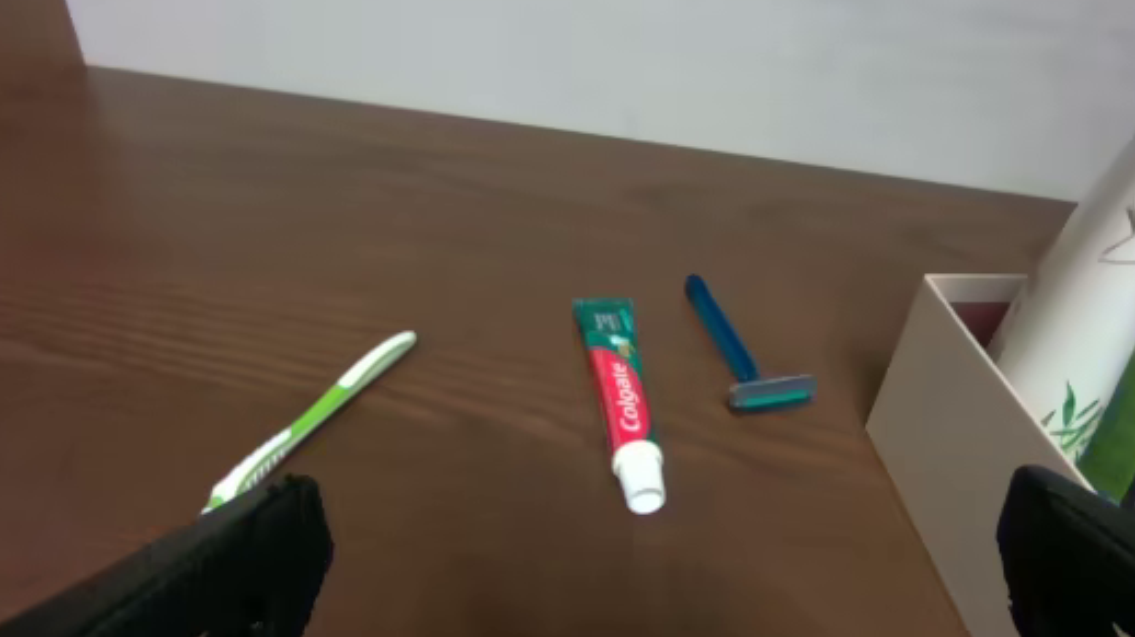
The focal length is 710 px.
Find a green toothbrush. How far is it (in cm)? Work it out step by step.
Pixel: (310, 423)
Opposite edges: (201, 514), (413, 331)
Span in the image = sqrt((413 - 201)**2 + (514 - 331)**2) = 280 px
Physical span ~ 11.8 cm
Distance from the camera = focal length * physical span / span in the image = 710 * 11.8 / 280 = 29.9 cm
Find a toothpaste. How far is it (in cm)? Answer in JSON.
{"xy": [623, 403], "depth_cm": 31.8}
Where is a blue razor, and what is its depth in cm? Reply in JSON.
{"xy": [735, 346], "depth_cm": 38.1}
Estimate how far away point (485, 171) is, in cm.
54.5
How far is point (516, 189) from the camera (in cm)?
52.6
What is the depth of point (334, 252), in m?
0.432
